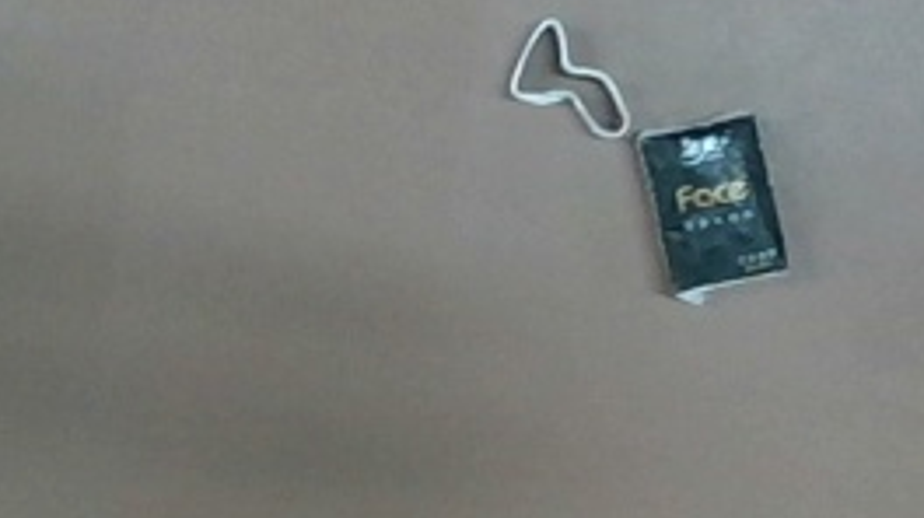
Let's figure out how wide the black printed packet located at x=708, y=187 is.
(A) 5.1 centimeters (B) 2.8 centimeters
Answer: A
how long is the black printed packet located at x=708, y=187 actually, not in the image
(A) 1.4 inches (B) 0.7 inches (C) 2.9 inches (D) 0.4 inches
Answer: C
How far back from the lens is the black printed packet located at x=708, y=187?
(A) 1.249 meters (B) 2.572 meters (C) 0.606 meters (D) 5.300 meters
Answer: C
